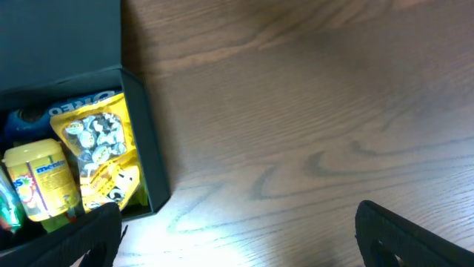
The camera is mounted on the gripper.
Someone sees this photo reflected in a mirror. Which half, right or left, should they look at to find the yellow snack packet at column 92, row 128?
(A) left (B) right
B
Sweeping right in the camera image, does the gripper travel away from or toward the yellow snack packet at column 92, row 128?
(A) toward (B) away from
B
